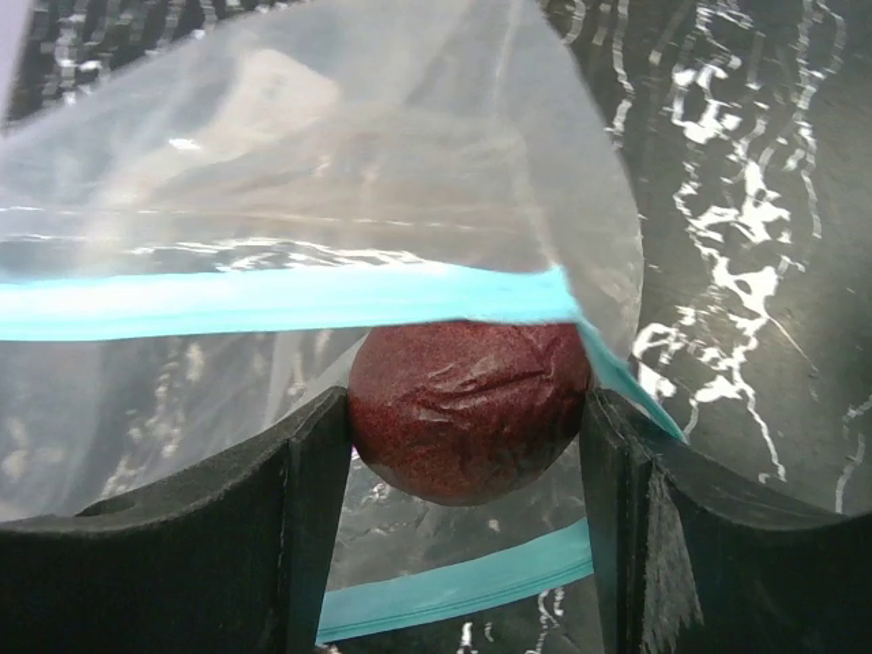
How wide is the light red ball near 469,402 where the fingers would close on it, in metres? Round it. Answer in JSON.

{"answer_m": 0.05}

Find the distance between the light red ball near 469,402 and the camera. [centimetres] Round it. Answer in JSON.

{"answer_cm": 12}

